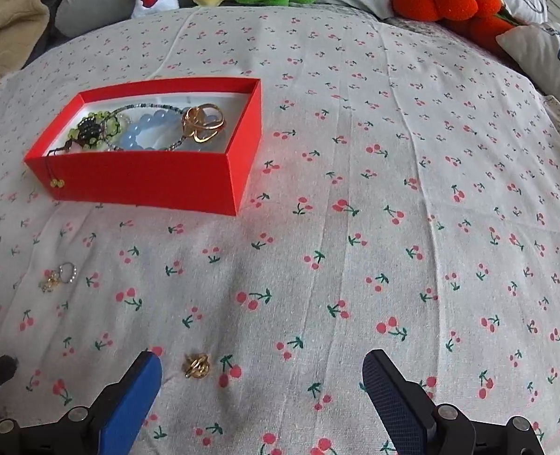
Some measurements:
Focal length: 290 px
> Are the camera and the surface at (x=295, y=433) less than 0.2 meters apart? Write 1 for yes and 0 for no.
1
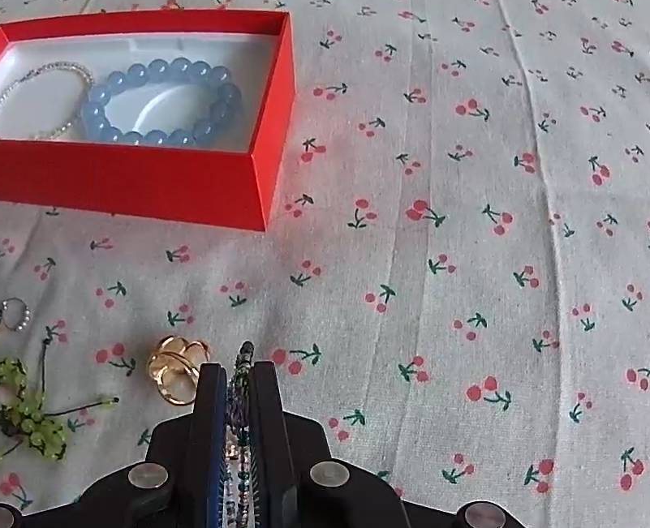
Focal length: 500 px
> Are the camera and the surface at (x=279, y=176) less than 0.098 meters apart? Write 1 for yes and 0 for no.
0
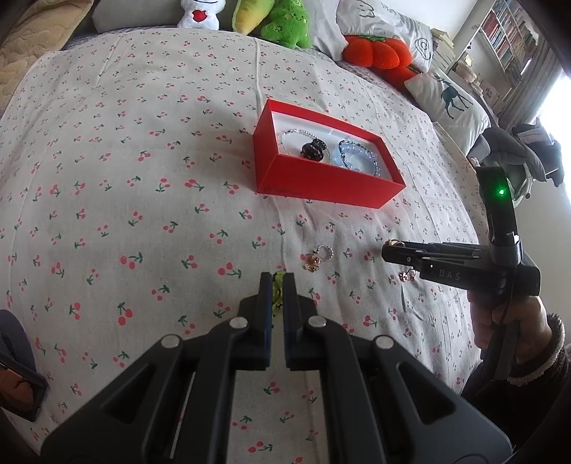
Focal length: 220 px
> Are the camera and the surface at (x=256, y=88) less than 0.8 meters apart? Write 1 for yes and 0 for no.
1
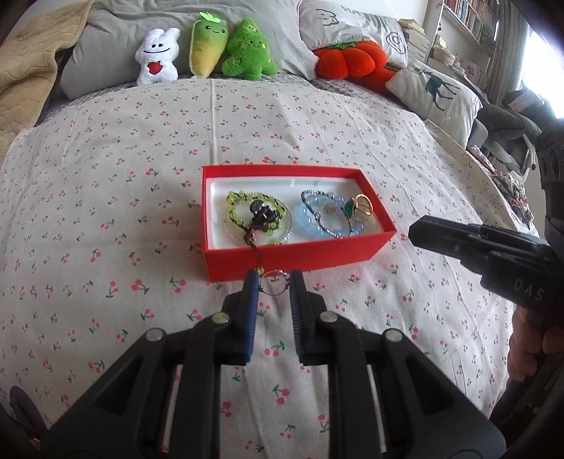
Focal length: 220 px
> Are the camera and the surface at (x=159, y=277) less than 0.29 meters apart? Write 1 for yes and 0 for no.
1
